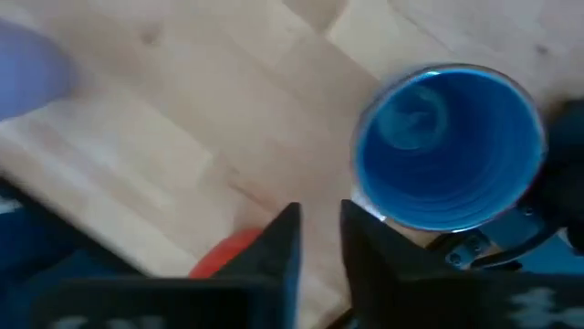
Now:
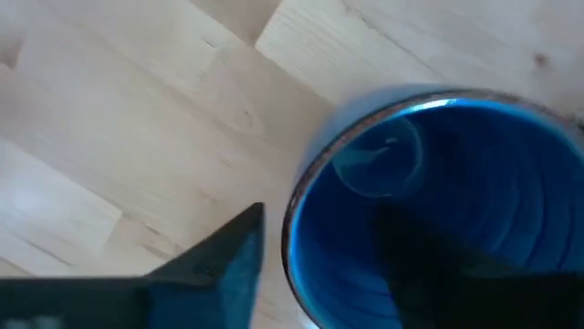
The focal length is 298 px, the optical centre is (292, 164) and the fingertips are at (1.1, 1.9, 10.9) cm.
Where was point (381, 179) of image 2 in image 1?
[412, 136]
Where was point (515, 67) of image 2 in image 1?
[521, 55]
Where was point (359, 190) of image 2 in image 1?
[397, 145]
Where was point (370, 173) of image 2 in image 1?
[405, 131]
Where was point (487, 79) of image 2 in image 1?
[499, 65]
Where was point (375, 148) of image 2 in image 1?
[409, 112]
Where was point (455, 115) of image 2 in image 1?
[462, 83]
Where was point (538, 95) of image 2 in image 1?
[541, 79]
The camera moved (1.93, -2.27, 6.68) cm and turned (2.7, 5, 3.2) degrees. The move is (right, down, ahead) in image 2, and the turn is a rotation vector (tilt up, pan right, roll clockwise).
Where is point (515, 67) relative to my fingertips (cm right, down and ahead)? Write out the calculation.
Match in image 1: (521, 55)
Lens distortion: small
With the camera's turn undone = (521, 55) rotated by (-2.7, -5, -3.2) degrees = (474, 66)
Parallax in x = 474 - 515 = -41 px
Pixels from centre = 474 - 292 = 182 px
Depth = (focal length * move right - pixels from centre * move ahead) / parallax = (298 * 1.93 - 182 * 6.68) / (-41) = (575.14 - 1215.76) / (-41) = -640.62 / (-41) = 15.6 cm
Right of the camera = (x - centre x) * depth / focal length = (515 - 292) * 15.6 / 298 = 11.7 cm
Down from the camera = (y - centre y) * depth / focal length = (67 - 164) * 15.6 / 298 = -5.1 cm
Offset = (right, down, depth) - fingertips = (11.7, -5.1, 15.6) - (1.1, 1.9, 10.9) = (10.6, -7.0, 4.7) cm
Is that point where the fingertips would close? no
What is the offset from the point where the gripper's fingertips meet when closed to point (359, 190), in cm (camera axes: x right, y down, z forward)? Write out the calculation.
Match in image 1: (397, 145)
Lens distortion: small
With the camera's turn undone = (397, 145) rotated by (-2.7, -5, -3.2) degrees = (368, 154)
Parallax in y = 154 - 190 = -36 px
Pixels from centre = 154 - 164 = -10 px
Depth = (focal length * move down - pixels from centre * move ahead) / parallax = (298 * (-2.27) - (-10) * 6.68) / (-36) = (-676.46 - (-66.8)) / (-36) = -609.66 / (-36) = 16.9 cm
Right of the camera = (x - centre x) * depth / focal length = (359 - 292) * 16.9 / 298 = 3.8 cm
Down from the camera = (y - centre y) * depth / focal length = (190 - 164) * 16.9 / 298 = 1.5 cm
Offset = (right, down, depth) - fingertips = (3.8, 1.5, 16.9) - (1.1, 1.9, 10.9) = (2.7, -0.4, 6.0) cm
Is that point where the fingertips would close? no
